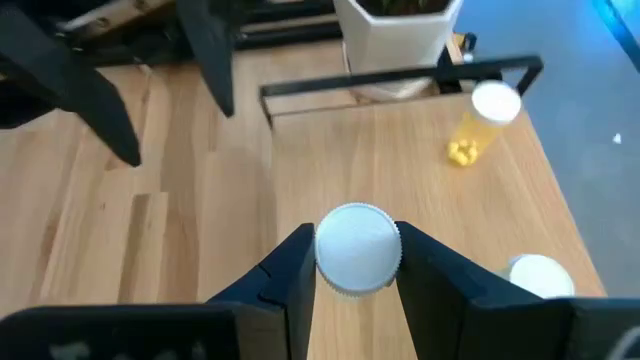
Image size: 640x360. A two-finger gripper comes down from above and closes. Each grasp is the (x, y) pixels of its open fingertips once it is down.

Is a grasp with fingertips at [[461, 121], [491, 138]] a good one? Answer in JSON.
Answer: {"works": false, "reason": "too_narrow"}

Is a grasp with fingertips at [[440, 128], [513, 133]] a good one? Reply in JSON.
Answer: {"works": true}

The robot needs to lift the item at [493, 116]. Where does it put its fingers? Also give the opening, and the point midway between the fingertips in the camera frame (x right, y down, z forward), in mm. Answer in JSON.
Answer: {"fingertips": [[442, 110], [512, 149]], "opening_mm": 49, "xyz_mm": [96, -33, 208]}

